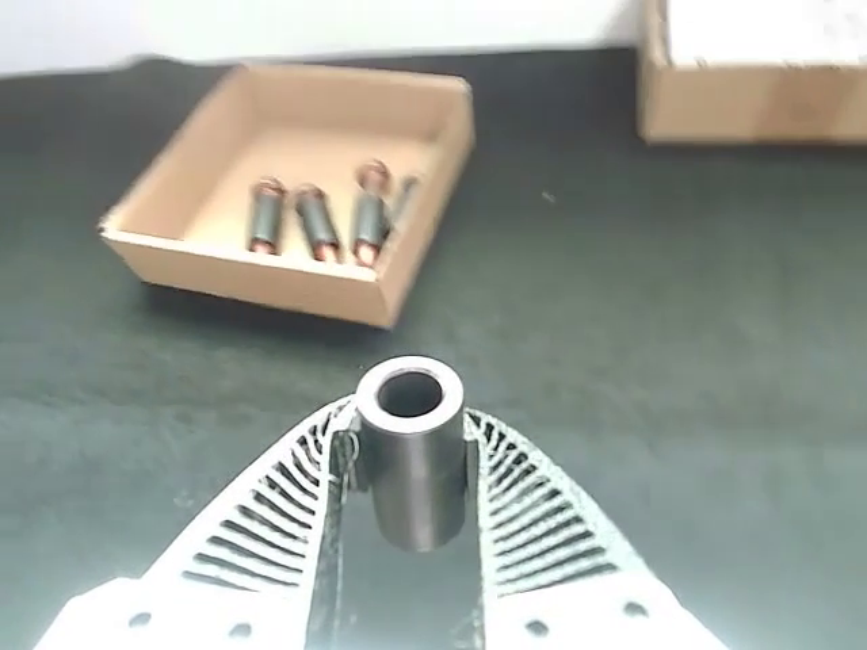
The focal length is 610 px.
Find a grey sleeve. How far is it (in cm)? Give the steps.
Position in the image: (411, 488)
Opposite edges: (358, 454), (466, 454)
Size in the image = 466 − 358 = 108 px
Real size ≈ 2.1 cm
Distance = focal length × real size / size in the image = 610 × 2.1 / 108 = 11.9 cm
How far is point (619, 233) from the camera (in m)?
0.34
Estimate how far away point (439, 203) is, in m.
0.35
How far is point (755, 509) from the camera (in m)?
0.24
